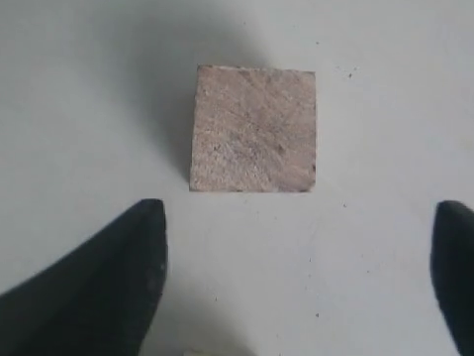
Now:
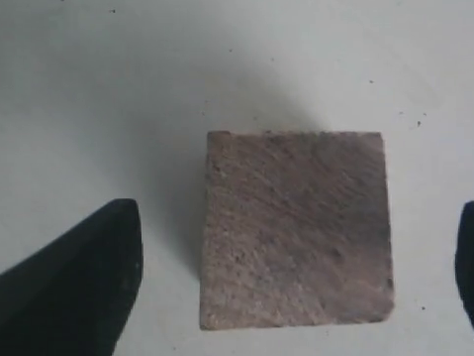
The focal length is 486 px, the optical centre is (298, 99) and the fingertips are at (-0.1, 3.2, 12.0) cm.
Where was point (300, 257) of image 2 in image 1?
[256, 149]
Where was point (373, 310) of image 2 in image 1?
[302, 184]
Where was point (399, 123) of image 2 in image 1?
[336, 74]
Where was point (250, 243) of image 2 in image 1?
[224, 139]
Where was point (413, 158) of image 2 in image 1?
[344, 99]
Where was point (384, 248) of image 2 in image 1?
[311, 146]
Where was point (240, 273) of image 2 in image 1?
[217, 157]
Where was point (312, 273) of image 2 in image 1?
[263, 159]
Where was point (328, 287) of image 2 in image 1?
[273, 168]
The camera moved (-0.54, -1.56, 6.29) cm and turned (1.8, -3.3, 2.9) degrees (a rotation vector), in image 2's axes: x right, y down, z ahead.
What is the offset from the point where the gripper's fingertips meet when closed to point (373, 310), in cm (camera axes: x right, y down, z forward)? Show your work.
In image 1: (302, 184)
Lens distortion: small
With the camera's turn undone = (302, 184) rotated by (-1.8, 3.3, -2.9) degrees = (335, 199)
Shift in y = 199 - 310 = -111 px
Pixels from centre = 199 - 99 = 100 px
Depth = (focal length × move down - pixels from centre × move ahead) / shift = (486 × (-1.56) - 100 × 6.29) / (-111) = (-758.16 - 629) / (-111) = -1387.16 / (-111) = 12.5 cm
Right of the camera = (x - centre x) × depth / focal length = (373 - 298) × 12.5 / 486 = 1.9 cm
Down from the camera = (y - centre y) × depth / focal length = (310 - 99) × 12.5 / 486 = 5.4 cm
Offset = (right, down, depth) - fingertips = (1.9, 5.4, 12.5) - (-0.1, 3.2, 12.0) = (2.0, 2.2, 0.5) cm
Is that point where the fingertips would close? no
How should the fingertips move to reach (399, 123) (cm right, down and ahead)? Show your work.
In image 1: (336, 74)
Lens distortion: small
With the camera's turn undone = (336, 74) rotated by (-1.8, 3.3, -2.9) degrees = (363, 87)
Shift in x = 363 - 399 = -36 px
Pixels from centre = 363 - 298 = 65 px
Depth = (focal length × move right - pixels from centre × move ahead) / shift = (486 × (-0.54) - 65 × 6.29) / (-36) = (-262.44 - 408.85) / (-36) = -671.29 / (-36) = 18.6 cm
Right of the camera = (x - centre x) × depth / focal length = (399 - 298) × 18.6 / 486 = 3.9 cm
Down from the camera = (y - centre y) × depth / focal length = (123 - 99) × 18.6 / 486 = 0.9 cm
Offset = (right, down, depth) - fingertips = (3.9, 0.9, 18.6) - (-0.1, 3.2, 12.0) = (4.0, -2.3, 6.6) cm
Is that point where the fingertips would close? no
